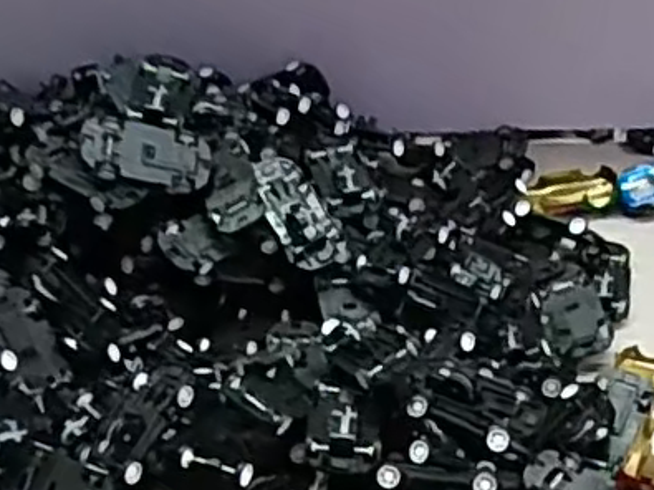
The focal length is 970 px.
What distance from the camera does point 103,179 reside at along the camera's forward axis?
1.608ft

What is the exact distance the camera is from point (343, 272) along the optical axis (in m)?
0.512

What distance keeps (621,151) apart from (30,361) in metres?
0.387

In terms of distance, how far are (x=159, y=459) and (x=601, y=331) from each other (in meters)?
0.233

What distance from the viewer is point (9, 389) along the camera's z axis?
45.1 cm

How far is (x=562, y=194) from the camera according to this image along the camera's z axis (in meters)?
0.595

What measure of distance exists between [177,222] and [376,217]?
11.0 cm

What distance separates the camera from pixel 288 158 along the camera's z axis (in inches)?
21.30

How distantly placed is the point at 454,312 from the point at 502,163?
144mm

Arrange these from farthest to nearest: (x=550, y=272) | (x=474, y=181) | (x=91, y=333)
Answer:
(x=474, y=181), (x=550, y=272), (x=91, y=333)

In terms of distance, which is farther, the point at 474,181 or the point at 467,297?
the point at 474,181

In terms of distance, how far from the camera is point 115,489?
1.268 ft

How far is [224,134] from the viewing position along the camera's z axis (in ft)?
1.777

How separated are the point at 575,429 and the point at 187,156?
23.9 cm

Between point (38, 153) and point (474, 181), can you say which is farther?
point (474, 181)

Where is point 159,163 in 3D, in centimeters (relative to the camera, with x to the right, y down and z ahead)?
(-8.4, -4.1, 50.5)

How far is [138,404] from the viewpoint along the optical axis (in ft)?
1.362

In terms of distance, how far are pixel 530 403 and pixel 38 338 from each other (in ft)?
0.788

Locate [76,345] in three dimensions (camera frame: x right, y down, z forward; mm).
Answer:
(-123, 50, 484)

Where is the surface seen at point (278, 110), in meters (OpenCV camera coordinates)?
(-0.026, -0.074, 0.551)

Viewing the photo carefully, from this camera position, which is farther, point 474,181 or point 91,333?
point 474,181

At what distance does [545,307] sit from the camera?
0.511 m

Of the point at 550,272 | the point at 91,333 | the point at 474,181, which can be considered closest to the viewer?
the point at 91,333
